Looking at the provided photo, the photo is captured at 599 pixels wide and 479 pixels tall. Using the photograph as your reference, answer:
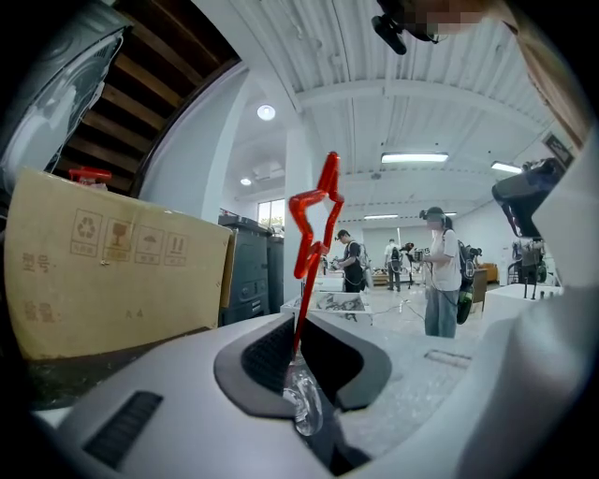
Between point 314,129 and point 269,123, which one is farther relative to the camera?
point 269,123

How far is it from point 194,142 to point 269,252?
1.207m

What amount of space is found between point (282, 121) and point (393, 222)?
475.5 centimetres

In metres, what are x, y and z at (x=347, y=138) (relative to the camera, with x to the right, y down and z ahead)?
(0.769, -1.607, 1.890)

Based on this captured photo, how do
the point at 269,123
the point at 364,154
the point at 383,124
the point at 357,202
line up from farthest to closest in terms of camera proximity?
1. the point at 357,202
2. the point at 269,123
3. the point at 364,154
4. the point at 383,124

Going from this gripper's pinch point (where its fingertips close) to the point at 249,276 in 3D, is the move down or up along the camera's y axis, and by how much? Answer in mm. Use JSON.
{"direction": "down", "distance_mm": 196}

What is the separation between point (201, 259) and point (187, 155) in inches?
34.60

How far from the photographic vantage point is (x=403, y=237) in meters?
4.380

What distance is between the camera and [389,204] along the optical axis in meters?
4.087

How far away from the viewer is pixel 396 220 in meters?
4.427

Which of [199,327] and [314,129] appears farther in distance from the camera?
[314,129]

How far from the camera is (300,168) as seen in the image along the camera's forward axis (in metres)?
1.392

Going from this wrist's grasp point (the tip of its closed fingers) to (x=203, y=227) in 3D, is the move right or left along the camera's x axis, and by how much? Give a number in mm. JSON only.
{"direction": "left", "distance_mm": 245}

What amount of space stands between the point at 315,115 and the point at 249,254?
193.5 centimetres

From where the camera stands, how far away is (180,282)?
0.840 feet

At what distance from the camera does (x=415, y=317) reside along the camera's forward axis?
80.28 inches

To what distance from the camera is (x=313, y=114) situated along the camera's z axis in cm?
150.6

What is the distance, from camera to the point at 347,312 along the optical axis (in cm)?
59.6

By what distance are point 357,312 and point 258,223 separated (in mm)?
845

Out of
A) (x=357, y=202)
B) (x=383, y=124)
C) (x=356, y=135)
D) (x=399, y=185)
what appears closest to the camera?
(x=383, y=124)

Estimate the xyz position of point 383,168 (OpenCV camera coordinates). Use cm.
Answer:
(178.9, -152.4, 256.1)

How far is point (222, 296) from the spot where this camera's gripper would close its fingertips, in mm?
406

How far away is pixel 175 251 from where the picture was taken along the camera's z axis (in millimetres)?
244

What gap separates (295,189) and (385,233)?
4491 millimetres

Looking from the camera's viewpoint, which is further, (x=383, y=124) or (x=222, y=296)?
(x=383, y=124)

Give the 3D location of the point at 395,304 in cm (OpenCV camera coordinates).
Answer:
(235.9, 157.4, 289.9)

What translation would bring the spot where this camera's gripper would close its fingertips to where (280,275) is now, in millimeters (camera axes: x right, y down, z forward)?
(-227, 359, 1510)
